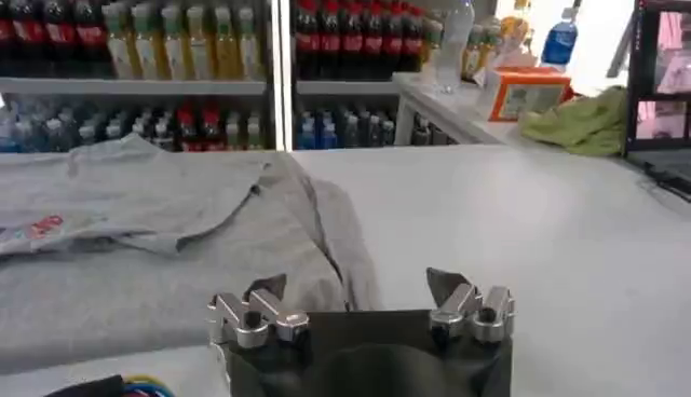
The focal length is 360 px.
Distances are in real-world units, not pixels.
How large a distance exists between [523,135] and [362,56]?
2.330ft

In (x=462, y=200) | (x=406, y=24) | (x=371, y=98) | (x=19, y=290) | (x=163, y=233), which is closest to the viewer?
(x=19, y=290)

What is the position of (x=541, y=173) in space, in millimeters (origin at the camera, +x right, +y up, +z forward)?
(262, 44, 485)

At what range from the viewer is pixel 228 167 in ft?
1.401

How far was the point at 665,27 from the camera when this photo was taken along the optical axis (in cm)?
52.7

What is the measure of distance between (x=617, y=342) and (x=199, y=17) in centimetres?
118.8

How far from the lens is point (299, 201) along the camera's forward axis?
0.375 meters

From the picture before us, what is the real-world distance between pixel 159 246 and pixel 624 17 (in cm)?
259.1

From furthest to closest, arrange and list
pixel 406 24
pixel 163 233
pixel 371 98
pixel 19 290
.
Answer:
pixel 371 98 > pixel 406 24 > pixel 163 233 > pixel 19 290

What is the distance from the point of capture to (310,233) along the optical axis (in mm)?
329

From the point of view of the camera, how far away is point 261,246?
305 mm

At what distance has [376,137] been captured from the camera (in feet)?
4.278

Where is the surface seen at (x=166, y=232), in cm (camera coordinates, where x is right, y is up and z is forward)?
(-15.9, -2.4, 30.9)

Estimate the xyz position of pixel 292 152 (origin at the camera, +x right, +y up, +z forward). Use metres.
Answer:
(-0.078, 0.071, 0.483)

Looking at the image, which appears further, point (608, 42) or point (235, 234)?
point (608, 42)

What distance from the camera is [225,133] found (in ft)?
3.903

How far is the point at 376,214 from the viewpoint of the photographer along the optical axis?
0.363 m

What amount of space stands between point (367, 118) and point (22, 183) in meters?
1.046

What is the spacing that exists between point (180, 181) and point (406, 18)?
1026 mm

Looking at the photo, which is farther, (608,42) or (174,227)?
(608,42)

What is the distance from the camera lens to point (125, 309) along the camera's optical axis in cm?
23.6

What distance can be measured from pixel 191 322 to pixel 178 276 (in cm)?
4.8

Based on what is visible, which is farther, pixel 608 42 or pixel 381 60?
pixel 608 42
